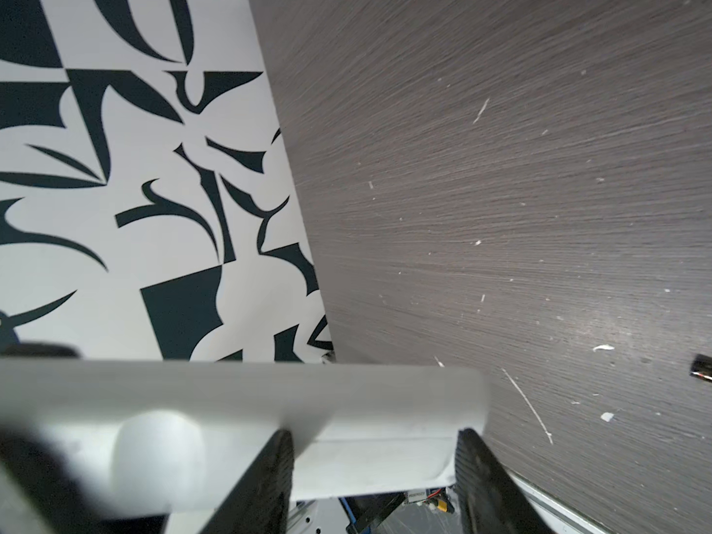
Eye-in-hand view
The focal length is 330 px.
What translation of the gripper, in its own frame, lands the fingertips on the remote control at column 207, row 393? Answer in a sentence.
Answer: Shift 4.5 centimetres left, 1.6 centimetres up and 0.3 centimetres forward.
